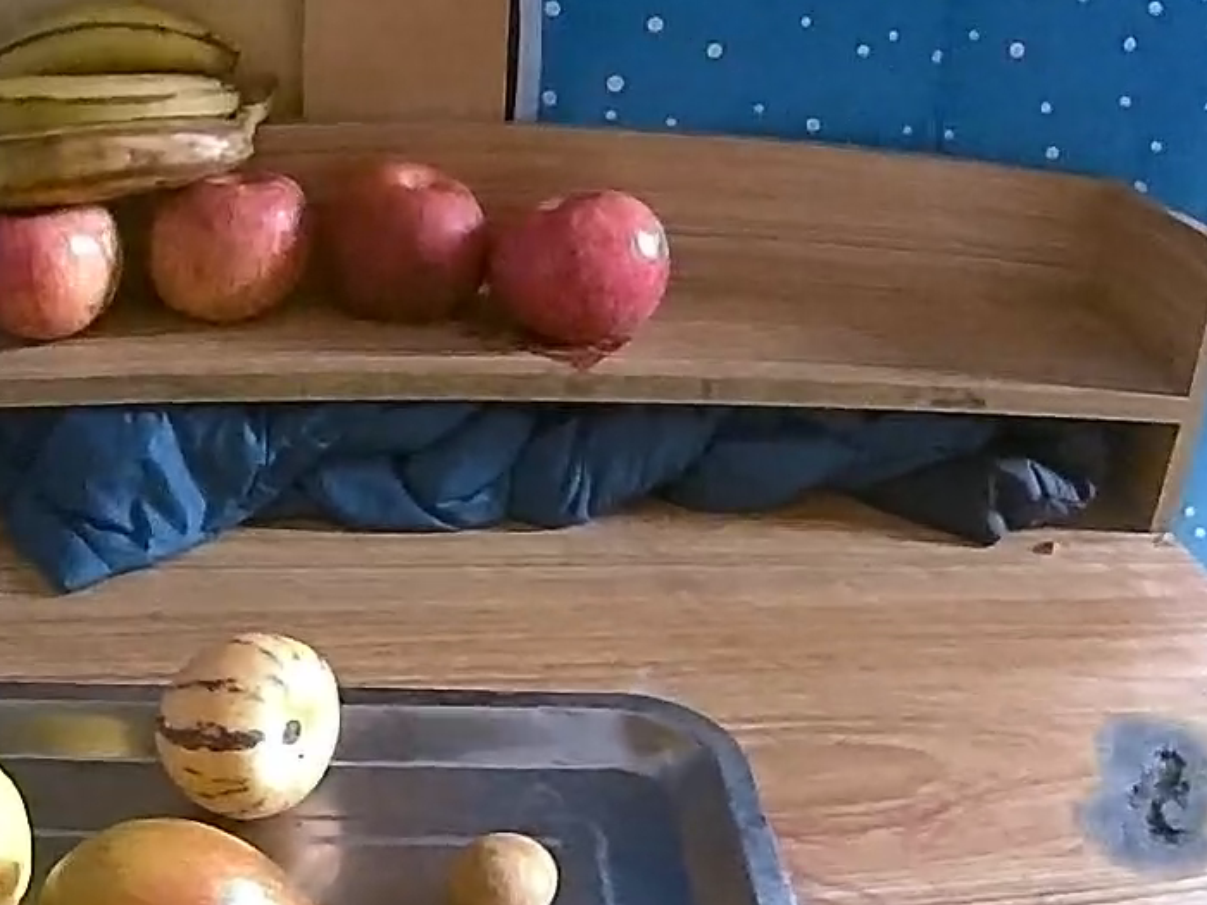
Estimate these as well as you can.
[request] With respect to the striped melon, is the metal tray at (752, 845) on the right or the left as seen in the photo?
[reply] Right
[request] Considering only width, is the striped melon too wide to pass between fingers opened to 0.9 inches? Return a boolean.
[reply] True
